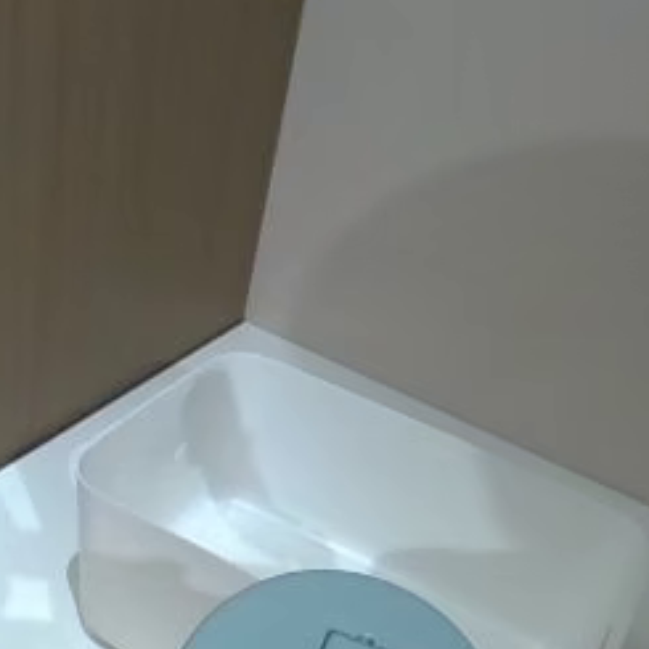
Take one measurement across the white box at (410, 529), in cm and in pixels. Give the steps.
Real span ≈ 33.4 cm
Opposite edges: (80, 505), (648, 548)
Span in pixels = √((648 − 80)² + (548 − 505)²) = 570 px
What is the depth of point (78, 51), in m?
0.629
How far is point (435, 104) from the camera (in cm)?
80.5
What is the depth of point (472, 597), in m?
0.698
